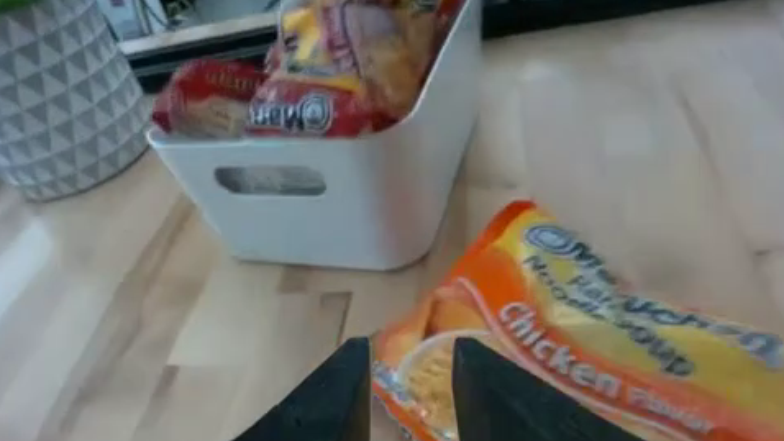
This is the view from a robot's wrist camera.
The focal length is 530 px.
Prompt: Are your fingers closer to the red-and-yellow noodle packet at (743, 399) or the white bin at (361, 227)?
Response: the red-and-yellow noodle packet

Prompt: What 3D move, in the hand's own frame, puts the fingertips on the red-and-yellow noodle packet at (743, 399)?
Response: right by 98 mm, down by 31 mm, forward by 32 mm

